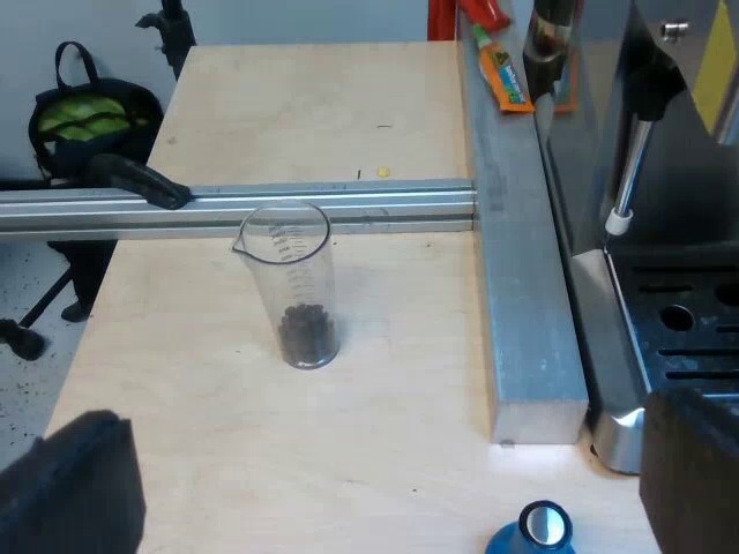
the espresso machine at <676, 139> to the blue tamper at <534, 531> straight line: 224 millimetres
dist the metal bar at <520, 300> to the aluminium rail at <231, 208>: 234 millimetres
depth of the espresso machine at <676, 139>: 387 millimetres
distant one of the aluminium rail at <231, 208>, the metal bar at <520, 300>: the aluminium rail
